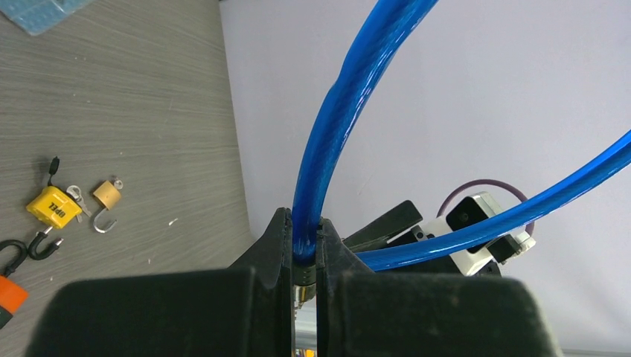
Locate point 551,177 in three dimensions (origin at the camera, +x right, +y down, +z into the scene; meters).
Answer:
(0.534, -0.005, 0.721)

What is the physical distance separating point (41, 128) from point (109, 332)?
20.77 inches

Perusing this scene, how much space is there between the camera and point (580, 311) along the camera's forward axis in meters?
0.735

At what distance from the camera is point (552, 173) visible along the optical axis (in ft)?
2.358

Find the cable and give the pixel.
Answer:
(334, 127)

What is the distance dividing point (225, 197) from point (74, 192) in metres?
0.388

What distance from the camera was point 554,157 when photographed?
0.714 metres

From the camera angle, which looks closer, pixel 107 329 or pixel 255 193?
pixel 107 329

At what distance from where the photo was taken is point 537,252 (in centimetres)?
74.6

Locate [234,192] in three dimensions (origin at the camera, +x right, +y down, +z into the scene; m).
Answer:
(-0.216, 0.034, 0.852)

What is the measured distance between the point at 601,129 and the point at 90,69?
0.987 metres

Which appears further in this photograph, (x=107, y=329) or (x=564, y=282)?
(x=564, y=282)

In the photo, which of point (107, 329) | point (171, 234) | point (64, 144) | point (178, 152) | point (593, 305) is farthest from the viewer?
point (593, 305)

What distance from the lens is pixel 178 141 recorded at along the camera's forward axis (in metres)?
0.669

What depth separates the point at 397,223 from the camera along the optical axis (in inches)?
11.40

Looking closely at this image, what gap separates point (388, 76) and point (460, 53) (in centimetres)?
16.9

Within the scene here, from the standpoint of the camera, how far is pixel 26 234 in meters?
0.398

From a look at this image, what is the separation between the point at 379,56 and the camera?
87 millimetres
